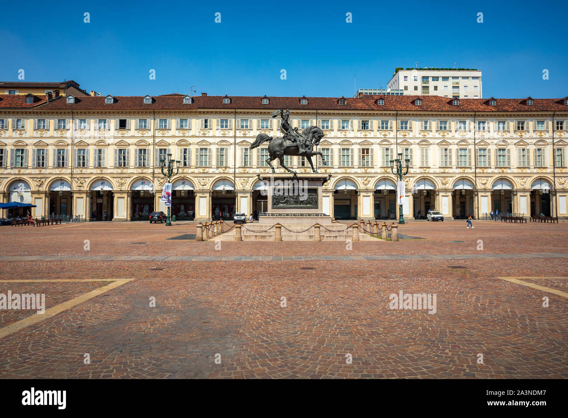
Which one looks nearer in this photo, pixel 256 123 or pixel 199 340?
pixel 199 340

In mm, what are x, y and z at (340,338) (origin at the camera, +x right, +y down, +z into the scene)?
(722, 1661, 4664)

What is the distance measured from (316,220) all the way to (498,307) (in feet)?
50.3

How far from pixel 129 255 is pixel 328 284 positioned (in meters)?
8.45

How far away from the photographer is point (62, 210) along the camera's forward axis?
173ft

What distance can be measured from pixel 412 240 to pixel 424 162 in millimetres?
35304

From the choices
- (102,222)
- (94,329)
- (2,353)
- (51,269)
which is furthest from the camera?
(102,222)

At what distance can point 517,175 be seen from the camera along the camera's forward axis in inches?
1997

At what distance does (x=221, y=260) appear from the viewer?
475 inches

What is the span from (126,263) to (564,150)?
60.3 m

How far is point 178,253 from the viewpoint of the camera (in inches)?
553

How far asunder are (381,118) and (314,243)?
38.7 metres

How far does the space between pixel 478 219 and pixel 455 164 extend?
8.39 m

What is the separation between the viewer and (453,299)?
671cm

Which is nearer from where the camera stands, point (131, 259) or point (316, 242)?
point (131, 259)

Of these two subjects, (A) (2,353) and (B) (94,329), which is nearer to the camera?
(A) (2,353)

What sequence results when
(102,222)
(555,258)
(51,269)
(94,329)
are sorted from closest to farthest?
(94,329)
(51,269)
(555,258)
(102,222)

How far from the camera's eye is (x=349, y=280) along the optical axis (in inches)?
338

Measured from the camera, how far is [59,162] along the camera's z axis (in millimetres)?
49438

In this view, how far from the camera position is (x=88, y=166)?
163 feet

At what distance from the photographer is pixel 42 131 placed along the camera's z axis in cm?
4934

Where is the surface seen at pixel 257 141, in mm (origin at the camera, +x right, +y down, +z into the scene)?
(-1685, -4205, 22734)

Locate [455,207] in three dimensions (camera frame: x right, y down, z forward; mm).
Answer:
(26811, -171, 56688)
